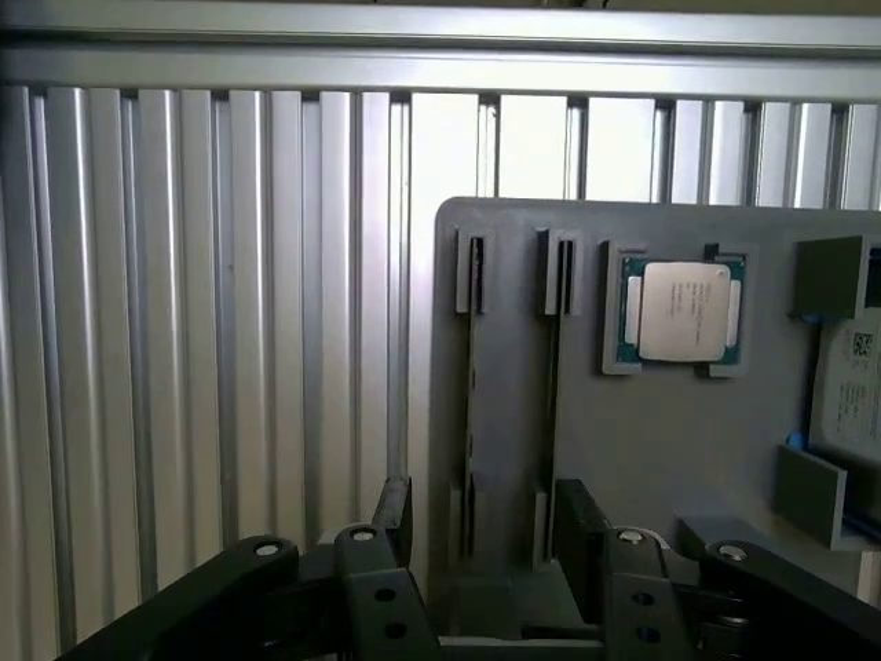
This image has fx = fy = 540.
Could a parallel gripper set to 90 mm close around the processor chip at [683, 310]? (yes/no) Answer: yes
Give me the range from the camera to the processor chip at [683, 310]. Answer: ~0.229 m
